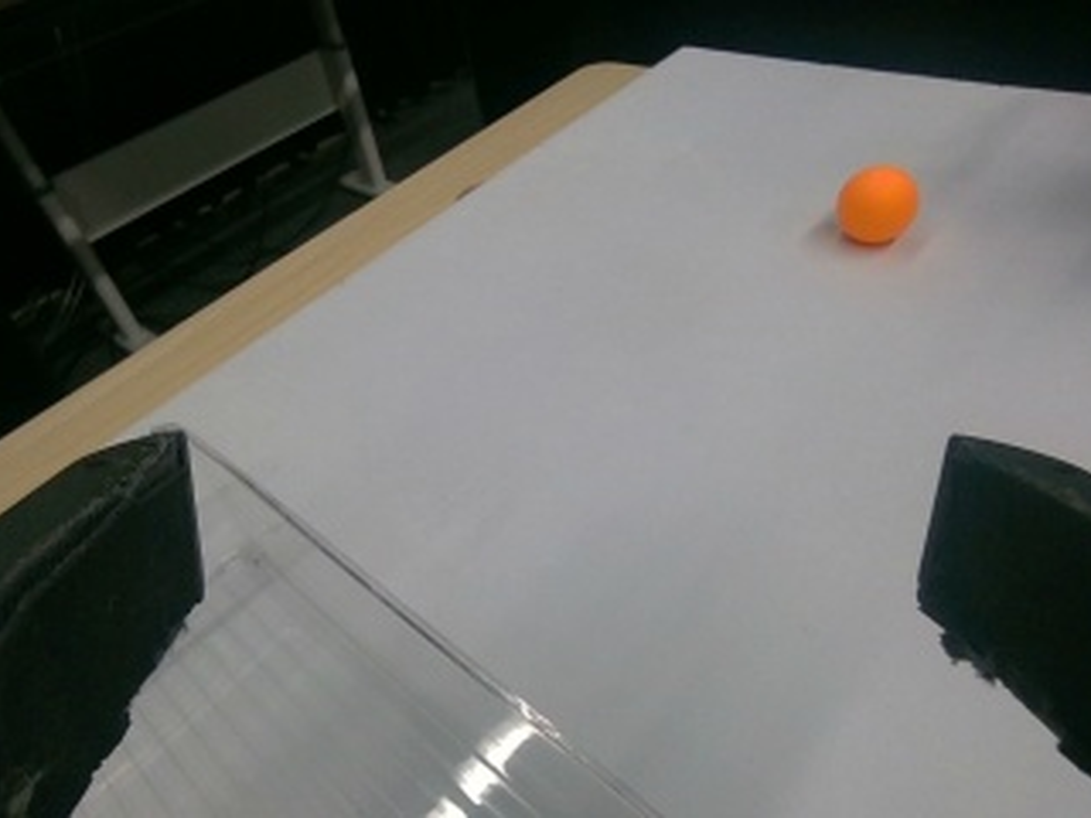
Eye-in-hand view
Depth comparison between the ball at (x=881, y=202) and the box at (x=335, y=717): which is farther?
the ball
